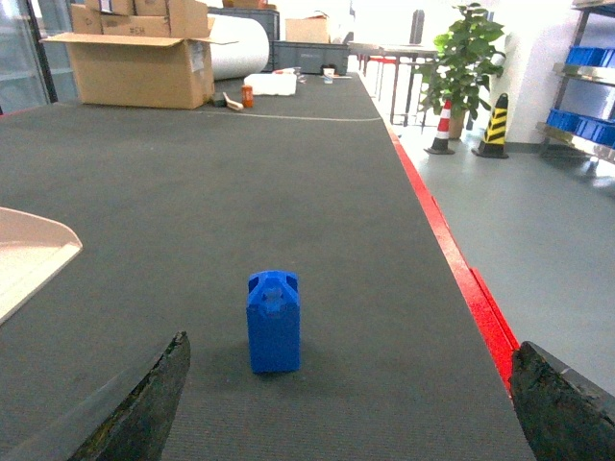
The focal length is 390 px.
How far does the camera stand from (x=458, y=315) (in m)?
0.451

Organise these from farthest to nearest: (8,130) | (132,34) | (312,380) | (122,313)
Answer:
(132,34)
(8,130)
(122,313)
(312,380)

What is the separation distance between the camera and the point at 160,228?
0.635 m

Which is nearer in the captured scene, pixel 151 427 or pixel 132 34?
pixel 151 427

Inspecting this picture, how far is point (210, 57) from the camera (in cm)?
163.6

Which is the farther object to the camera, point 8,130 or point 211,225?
point 8,130

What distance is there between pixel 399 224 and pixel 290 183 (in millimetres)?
277

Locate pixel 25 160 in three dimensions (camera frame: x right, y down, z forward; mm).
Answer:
(-688, -184, 901)

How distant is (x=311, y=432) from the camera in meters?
0.311

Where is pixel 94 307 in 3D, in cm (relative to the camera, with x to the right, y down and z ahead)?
(-25.7, 8.1, 44.2)

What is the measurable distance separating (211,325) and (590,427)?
15.33 inches

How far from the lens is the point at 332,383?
35.5 centimetres

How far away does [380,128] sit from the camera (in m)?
1.338

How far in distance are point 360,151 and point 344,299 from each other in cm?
69.3

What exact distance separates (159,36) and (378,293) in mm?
1371

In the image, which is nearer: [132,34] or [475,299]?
[475,299]

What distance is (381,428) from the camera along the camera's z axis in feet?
1.036

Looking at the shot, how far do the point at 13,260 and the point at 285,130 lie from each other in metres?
0.901

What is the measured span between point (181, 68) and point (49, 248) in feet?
3.631

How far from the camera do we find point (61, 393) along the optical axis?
1.103 ft

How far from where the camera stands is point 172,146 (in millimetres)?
1045

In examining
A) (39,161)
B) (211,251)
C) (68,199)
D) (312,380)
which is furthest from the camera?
(39,161)

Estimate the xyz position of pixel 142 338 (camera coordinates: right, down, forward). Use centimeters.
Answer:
(-18.1, 10.5, 39.9)
